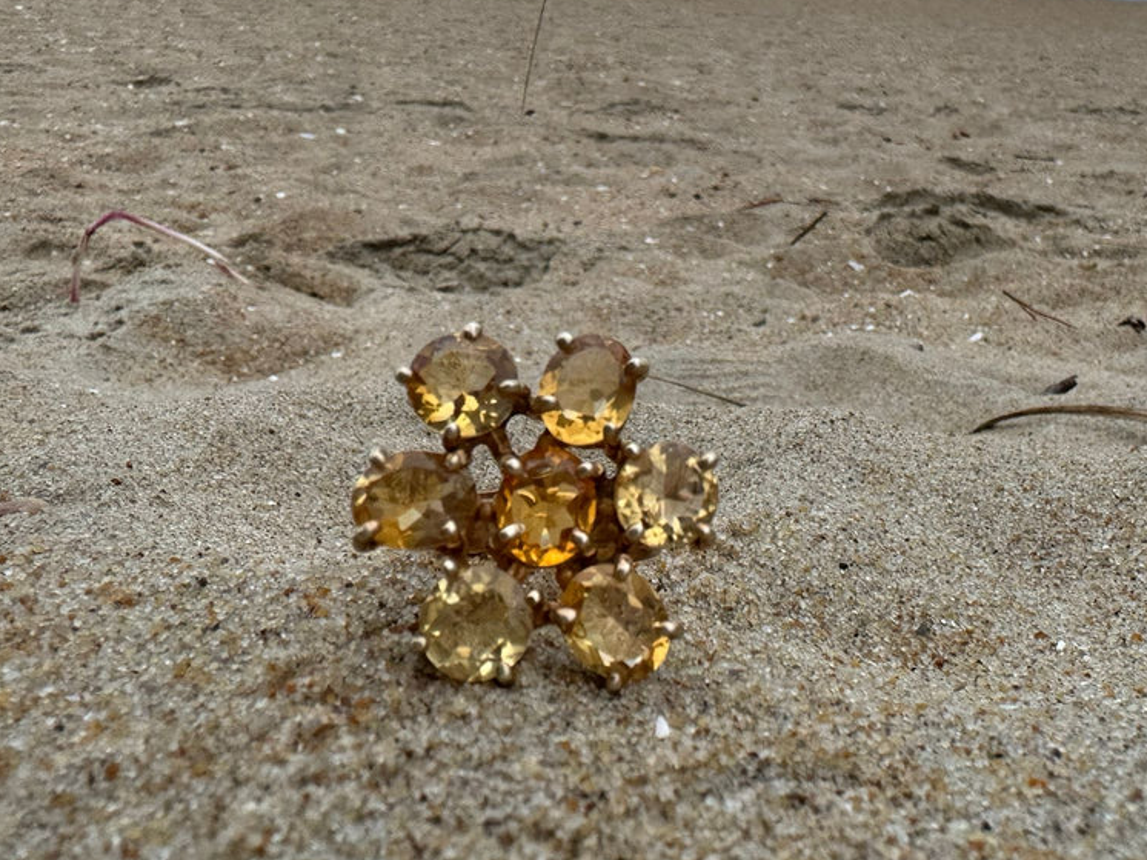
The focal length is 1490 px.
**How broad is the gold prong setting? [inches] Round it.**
about 1 inch

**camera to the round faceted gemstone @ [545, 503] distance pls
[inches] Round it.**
about 4 inches

